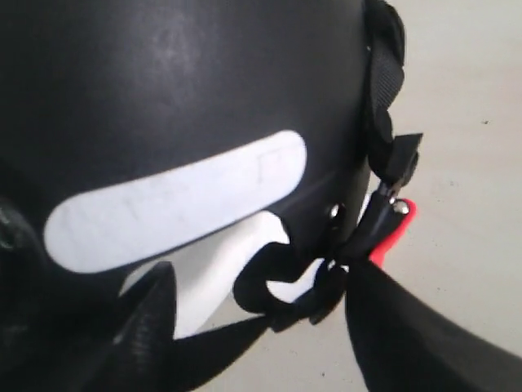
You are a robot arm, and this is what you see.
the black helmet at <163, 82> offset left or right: Left 1.9 centimetres.
